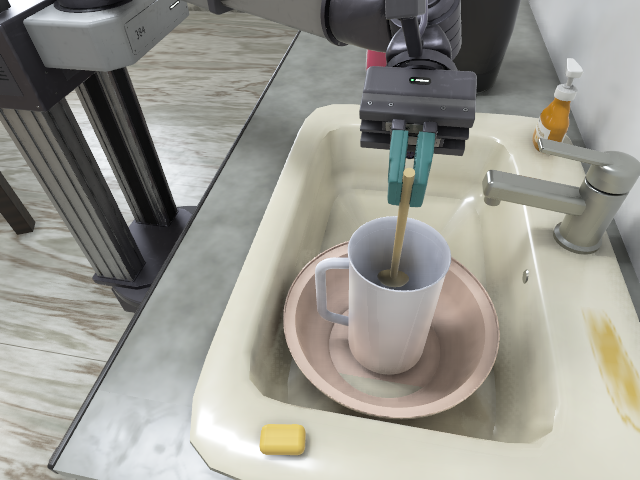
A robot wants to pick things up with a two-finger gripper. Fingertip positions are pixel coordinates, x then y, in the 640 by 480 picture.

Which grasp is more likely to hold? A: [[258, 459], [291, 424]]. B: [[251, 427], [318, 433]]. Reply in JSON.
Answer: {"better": "B", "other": "slips"}

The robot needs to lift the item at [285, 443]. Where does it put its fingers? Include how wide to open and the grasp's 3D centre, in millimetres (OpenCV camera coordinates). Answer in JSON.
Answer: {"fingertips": [[281, 468], [284, 418]], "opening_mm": 48, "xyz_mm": [-37, 202, 434]}

